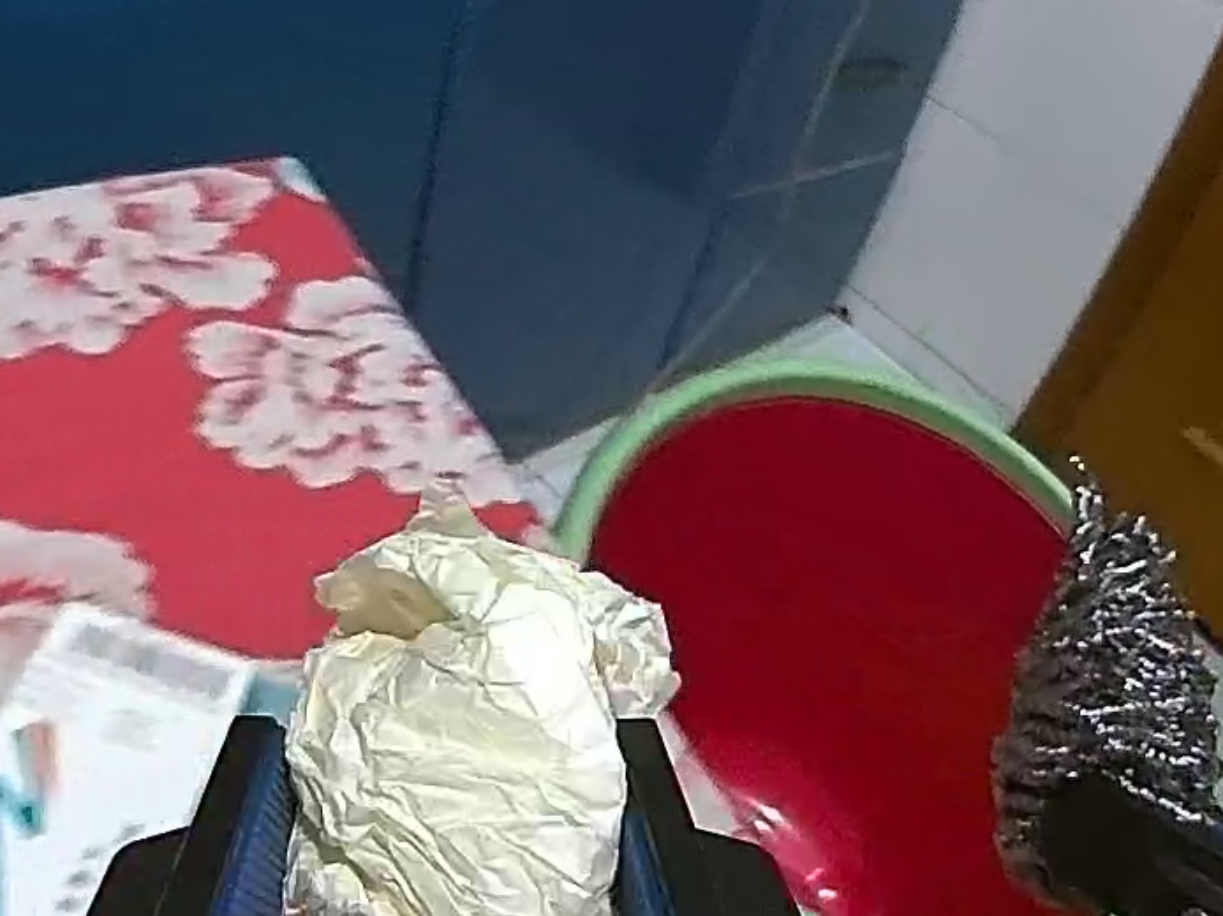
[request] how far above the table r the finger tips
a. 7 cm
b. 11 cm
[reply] b
